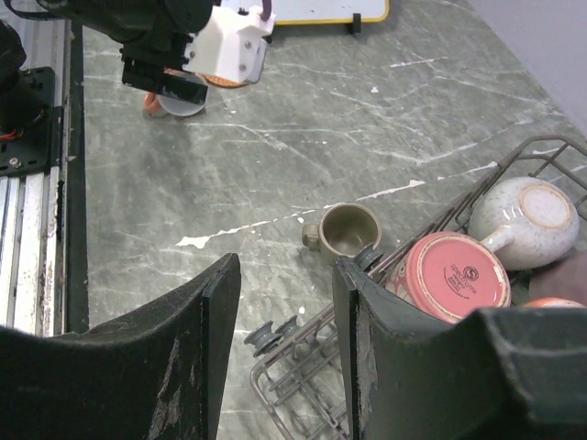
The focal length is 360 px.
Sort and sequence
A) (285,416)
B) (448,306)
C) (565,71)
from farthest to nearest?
(565,71), (285,416), (448,306)

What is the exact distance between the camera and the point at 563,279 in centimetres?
34.9

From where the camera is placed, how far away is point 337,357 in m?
0.371

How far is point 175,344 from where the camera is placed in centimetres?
7.8

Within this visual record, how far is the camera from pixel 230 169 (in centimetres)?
48.2

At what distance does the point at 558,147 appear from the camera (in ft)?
1.704

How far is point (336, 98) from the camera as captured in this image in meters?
0.551

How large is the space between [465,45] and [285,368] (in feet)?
1.984

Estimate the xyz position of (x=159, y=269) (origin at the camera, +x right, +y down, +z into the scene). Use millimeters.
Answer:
(-162, 60, 412)

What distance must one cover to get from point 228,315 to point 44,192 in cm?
45.4

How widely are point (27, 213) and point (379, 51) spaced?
57.0 cm

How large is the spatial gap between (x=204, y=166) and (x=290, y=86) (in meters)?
0.192

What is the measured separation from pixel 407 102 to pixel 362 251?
32.0cm

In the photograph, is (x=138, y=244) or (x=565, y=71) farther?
(x=565, y=71)

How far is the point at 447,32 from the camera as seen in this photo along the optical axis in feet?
2.098

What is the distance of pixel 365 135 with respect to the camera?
517 mm

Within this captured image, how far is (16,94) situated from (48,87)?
3.38 inches

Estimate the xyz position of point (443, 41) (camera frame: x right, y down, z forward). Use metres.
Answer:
(0.251, -0.308, 0.626)

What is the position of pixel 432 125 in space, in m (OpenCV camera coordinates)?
(0.195, -0.137, 0.531)

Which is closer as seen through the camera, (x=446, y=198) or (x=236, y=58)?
(x=236, y=58)

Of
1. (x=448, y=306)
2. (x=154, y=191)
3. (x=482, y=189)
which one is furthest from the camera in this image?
(x=154, y=191)

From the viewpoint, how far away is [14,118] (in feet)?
1.545

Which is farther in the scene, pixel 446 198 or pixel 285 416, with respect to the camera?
pixel 446 198
